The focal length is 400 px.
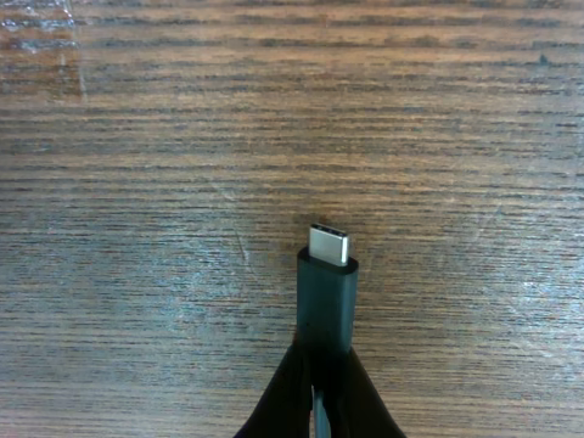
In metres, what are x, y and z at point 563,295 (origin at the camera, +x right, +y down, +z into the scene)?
(0.058, 0.016, 0.079)

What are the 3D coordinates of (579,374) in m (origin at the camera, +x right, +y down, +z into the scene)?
(0.069, 0.037, 0.089)

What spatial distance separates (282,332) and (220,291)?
0.058ft

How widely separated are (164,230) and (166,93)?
0.03m

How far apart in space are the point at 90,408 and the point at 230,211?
0.08 metres

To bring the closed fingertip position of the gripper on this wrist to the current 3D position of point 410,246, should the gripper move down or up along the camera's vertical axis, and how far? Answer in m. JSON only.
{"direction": "up", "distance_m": 0.029}

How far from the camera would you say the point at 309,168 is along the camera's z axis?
0.07 metres

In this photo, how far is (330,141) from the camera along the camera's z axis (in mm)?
70

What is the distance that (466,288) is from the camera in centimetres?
8.1

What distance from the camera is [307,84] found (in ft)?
0.22

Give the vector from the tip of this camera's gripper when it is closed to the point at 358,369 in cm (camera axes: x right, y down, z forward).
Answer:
(0.6, -0.5, -1.8)

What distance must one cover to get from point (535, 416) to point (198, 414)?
0.296ft

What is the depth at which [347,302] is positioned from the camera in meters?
0.08

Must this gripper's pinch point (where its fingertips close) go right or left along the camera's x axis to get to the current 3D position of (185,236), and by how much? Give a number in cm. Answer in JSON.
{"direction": "left", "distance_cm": 2.9}

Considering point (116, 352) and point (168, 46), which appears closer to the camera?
point (168, 46)

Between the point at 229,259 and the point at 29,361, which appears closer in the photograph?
the point at 229,259

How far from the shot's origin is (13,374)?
0.11m

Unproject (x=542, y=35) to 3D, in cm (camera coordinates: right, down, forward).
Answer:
(3.9, -2.9, 5.8)

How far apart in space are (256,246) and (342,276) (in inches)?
0.74

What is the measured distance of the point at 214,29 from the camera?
0.06 metres

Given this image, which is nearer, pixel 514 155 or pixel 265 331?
pixel 514 155

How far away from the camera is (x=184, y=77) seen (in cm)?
6.8

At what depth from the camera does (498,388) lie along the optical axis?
9.4cm

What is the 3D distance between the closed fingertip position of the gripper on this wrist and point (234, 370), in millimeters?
23

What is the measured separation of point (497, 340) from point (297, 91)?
0.232 ft
